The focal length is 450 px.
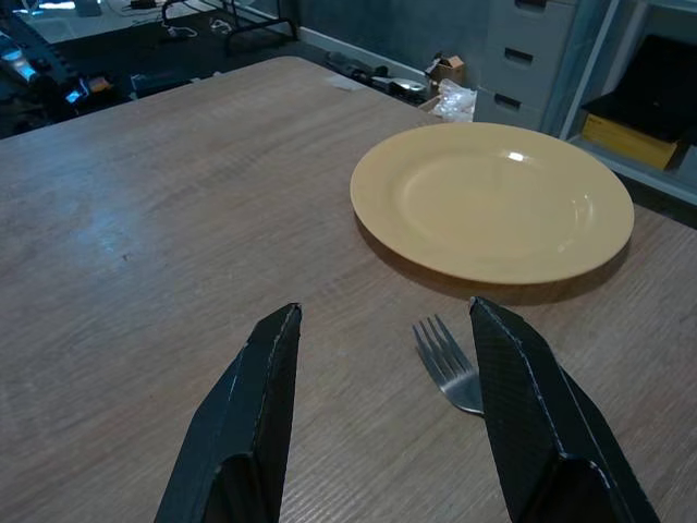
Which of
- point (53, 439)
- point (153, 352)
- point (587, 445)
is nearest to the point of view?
point (587, 445)

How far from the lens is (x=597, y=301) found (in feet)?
0.883

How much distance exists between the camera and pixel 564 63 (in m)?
1.233

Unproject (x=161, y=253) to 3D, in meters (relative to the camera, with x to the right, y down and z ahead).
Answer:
(-0.136, -0.007, 0.316)

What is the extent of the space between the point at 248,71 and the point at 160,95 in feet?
0.371

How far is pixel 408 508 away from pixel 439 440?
3.4 cm

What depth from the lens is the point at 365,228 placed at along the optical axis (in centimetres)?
32.6

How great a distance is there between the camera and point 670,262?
29.1cm

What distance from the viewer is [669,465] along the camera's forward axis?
20.0 centimetres

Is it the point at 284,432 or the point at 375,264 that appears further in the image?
the point at 375,264

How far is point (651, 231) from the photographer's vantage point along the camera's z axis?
0.313m

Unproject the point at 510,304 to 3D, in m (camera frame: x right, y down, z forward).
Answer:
(0.095, 0.025, 0.268)

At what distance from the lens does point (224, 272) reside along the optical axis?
0.978 ft

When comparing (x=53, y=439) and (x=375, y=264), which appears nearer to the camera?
(x=53, y=439)

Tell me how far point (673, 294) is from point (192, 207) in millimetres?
341

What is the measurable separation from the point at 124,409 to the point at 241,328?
0.072 m

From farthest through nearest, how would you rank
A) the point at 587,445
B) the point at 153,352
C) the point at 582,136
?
the point at 582,136
the point at 153,352
the point at 587,445

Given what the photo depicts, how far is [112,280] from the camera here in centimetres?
29.7

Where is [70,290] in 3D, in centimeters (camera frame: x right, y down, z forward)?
(-18.7, 1.8, 29.3)

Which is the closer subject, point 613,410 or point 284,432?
point 284,432

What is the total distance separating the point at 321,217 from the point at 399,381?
0.150m

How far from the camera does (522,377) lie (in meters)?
0.080

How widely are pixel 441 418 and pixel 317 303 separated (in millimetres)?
101
